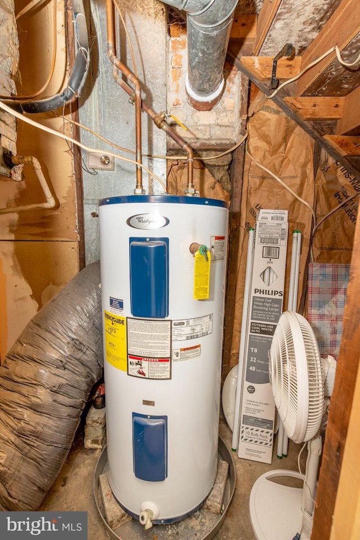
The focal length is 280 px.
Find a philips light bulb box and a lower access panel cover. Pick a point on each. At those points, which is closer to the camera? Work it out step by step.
Philips light bulb box: pixel (262, 335), depth ≈ 151.0 cm
Lower access panel cover: pixel (150, 447), depth ≈ 104.6 cm
Comparison: 104.6 < 151.0
Answer: lower access panel cover
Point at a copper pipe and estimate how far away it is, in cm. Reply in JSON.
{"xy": [166, 129], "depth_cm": 131.6}
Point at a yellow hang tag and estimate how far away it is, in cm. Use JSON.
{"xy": [201, 275], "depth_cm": 97.2}
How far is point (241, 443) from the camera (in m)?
1.49
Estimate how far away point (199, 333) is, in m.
1.03
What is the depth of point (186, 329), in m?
1.00
